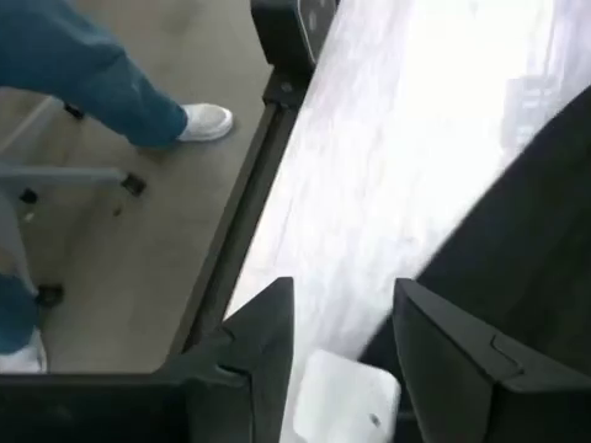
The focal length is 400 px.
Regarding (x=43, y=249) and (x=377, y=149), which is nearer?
(x=377, y=149)

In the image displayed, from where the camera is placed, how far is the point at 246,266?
0.192 m

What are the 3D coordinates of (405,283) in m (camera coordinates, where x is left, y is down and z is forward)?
(-0.028, 0.016, 0.100)

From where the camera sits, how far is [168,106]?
925mm

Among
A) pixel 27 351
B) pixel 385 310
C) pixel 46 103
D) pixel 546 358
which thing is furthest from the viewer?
pixel 46 103

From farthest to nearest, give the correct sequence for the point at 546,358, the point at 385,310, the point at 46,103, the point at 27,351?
the point at 46,103 > the point at 27,351 > the point at 385,310 > the point at 546,358

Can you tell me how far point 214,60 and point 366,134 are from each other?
3.384 feet

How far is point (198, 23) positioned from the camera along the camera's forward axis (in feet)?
3.882

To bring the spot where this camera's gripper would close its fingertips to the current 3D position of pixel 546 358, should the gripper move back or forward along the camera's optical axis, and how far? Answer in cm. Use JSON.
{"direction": "back", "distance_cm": 4.5}

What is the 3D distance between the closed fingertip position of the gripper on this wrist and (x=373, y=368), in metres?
0.077

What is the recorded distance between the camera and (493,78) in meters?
0.210

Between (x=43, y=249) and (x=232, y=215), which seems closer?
(x=232, y=215)

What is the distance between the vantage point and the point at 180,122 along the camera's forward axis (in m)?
0.971

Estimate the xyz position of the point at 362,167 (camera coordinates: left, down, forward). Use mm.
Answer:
(-34, -27, 202)

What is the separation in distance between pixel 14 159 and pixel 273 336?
45.08 inches

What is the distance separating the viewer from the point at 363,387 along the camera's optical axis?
0.547 feet

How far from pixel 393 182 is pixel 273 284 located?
0.390ft

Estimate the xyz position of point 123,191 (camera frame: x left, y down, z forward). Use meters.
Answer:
(0.430, -0.076, 1.012)

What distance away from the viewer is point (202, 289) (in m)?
0.203

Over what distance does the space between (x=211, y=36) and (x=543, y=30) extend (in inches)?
43.33

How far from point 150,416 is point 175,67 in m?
1.232

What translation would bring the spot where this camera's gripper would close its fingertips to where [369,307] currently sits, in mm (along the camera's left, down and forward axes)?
(-19, 19, 69)

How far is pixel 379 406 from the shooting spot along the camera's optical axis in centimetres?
16.3

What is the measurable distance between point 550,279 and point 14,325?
93.7cm

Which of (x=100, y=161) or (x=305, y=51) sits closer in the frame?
(x=305, y=51)

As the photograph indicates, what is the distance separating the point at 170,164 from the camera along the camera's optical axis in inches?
40.12

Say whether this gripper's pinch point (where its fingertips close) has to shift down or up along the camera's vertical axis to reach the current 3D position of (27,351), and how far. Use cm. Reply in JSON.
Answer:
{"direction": "down", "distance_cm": 25.4}
